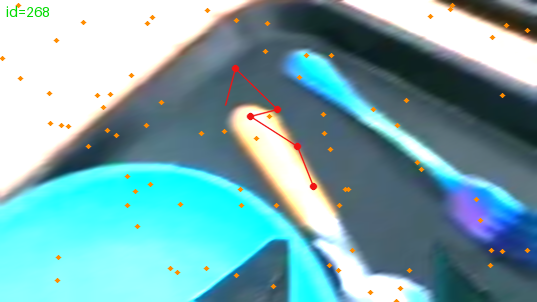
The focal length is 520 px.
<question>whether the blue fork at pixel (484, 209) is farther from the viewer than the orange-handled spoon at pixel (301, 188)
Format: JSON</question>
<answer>{"result": false}</answer>
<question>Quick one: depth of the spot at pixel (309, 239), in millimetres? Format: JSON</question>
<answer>{"result_mm": 263}</answer>
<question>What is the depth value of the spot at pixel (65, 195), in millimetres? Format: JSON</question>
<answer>{"result_mm": 293}</answer>
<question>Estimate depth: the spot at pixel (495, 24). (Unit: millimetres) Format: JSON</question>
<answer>{"result_mm": 307}</answer>
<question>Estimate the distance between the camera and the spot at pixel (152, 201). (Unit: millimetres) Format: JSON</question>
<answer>{"result_mm": 284}</answer>
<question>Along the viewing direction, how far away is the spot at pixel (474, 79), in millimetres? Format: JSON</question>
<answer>{"result_mm": 266}</answer>
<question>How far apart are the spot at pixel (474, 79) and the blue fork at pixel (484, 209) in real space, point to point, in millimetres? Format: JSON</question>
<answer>{"result_mm": 72}</answer>
